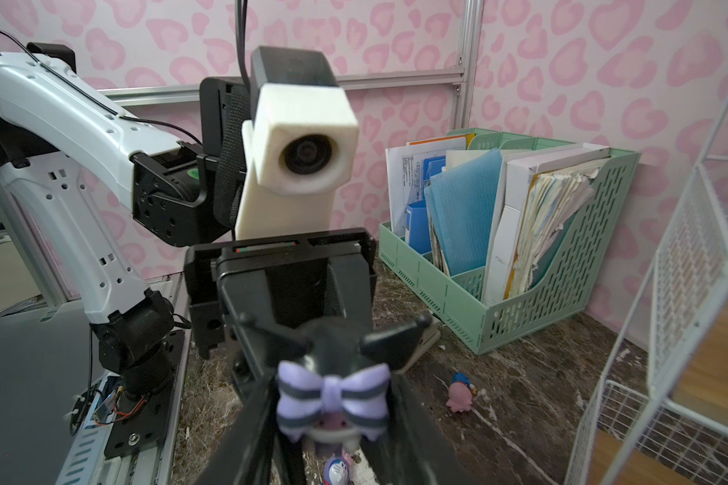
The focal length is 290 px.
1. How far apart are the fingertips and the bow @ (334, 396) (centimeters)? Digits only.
1.1
